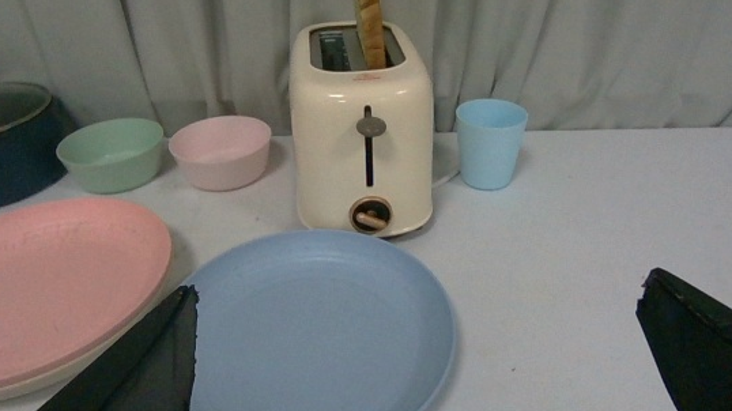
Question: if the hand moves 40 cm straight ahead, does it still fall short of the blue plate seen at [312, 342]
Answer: No

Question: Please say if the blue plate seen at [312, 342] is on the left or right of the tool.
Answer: Left

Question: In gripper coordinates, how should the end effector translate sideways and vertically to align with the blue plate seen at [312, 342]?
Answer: 4.0 cm to the left; 25.8 cm down

